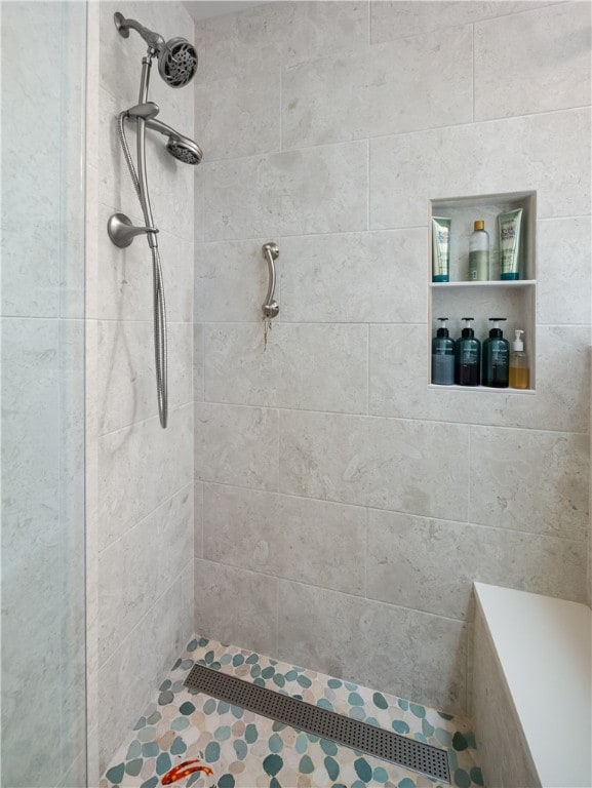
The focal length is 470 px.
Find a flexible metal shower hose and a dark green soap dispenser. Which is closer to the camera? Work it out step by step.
Flexible metal shower hose: at (157, 297), depth: about 127.6 cm
Dark green soap dispenser: at (496, 357), depth: about 141.9 cm
Compare the depths: 127.6 < 141.9
Closer to the camera: flexible metal shower hose
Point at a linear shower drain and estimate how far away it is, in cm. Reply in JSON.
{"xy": [322, 722], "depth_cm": 144.0}
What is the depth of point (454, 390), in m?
1.441
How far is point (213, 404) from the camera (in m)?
1.713
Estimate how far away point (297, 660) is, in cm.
165.3
